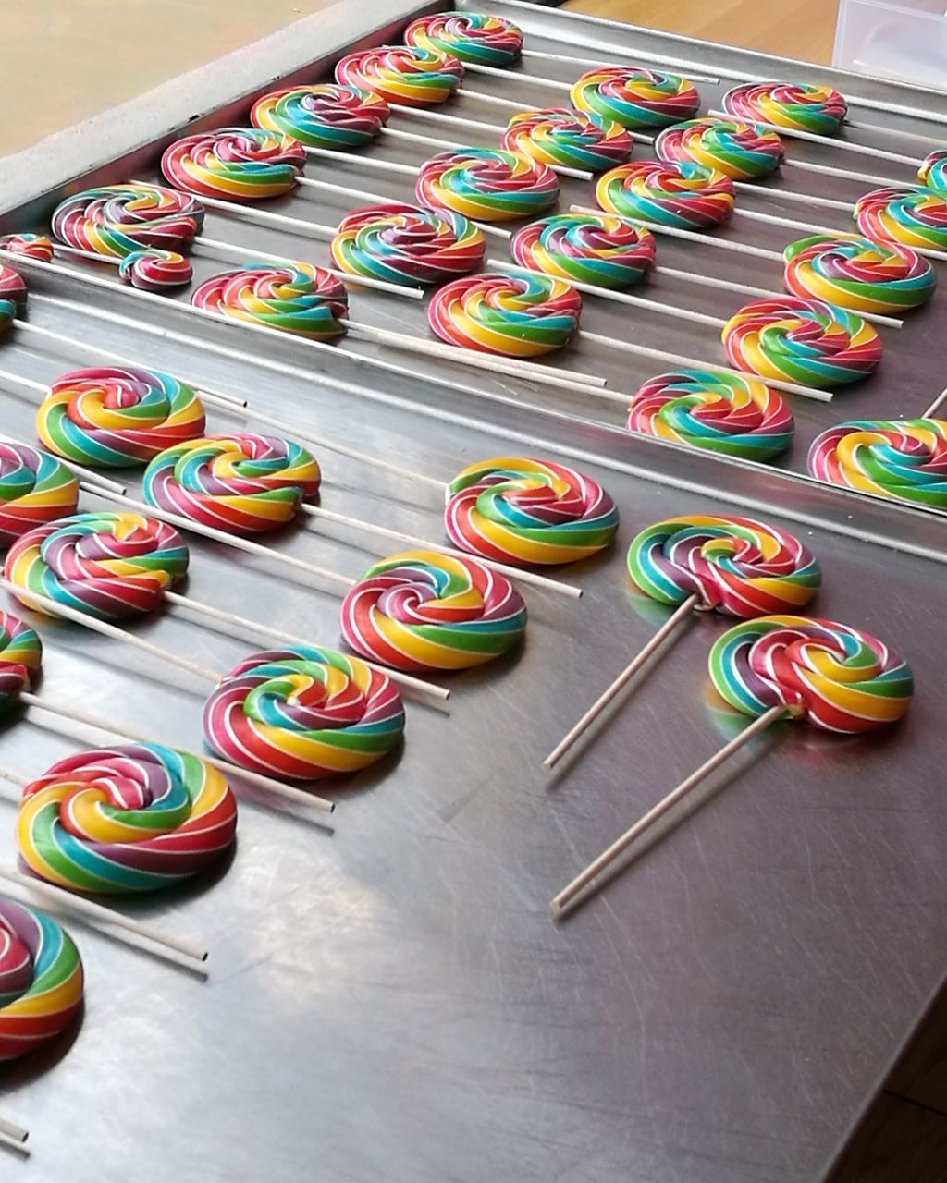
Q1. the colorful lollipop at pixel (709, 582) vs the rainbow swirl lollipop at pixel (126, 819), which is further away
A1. The colorful lollipop, it's more distant.

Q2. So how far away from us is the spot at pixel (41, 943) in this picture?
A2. That's 65.6 cm.

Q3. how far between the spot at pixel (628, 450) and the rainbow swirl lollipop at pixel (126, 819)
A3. 26.7 cm

